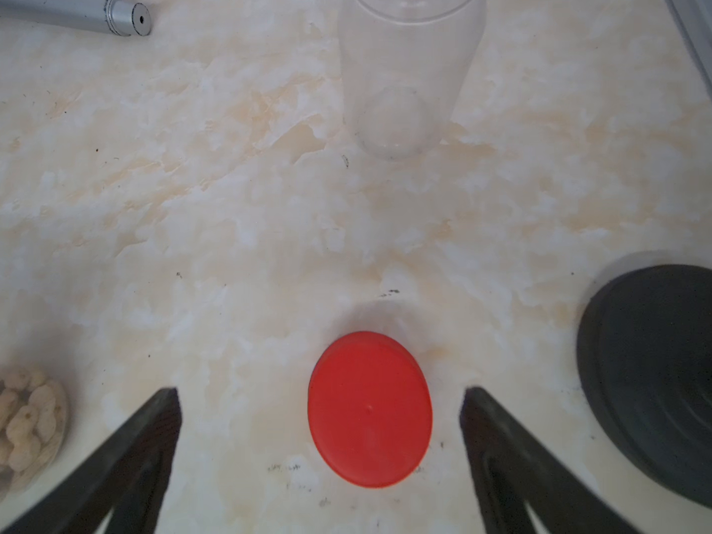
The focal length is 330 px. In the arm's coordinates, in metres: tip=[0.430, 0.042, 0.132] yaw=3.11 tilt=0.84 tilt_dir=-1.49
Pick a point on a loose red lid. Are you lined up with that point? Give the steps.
Loose red lid: pixel (369, 410)
Spot straight below the gripper: (342, 388)
Gap right in the picture ≈ 0.014 m
Gap up in the picture ≈ -0.011 m
Picture right, in the arm's axes = (cos(yaw), sin(yaw)) = (cos(3.11), sin(3.11)) = (-1.000, 0.032)
Picture up, in the arm's axes = (-sin(yaw), cos(yaw)) = (-0.032, -1.000)
Move = gap right · picture right + gap up · picture up = 0.014 · (-1.000, 0.032) + (-0.011) · (-0.032, -1.000) = (-0.014, 0.011) m
Target = tip + move = (0.430, 0.042) + (-0.014, 0.011) = (0.416, 0.053) m
Distance to move = √((-0.014)² + 0.011²) = 0.018 m
Lined up (within 0.02 m)? 0.018 < 0.02, so yes
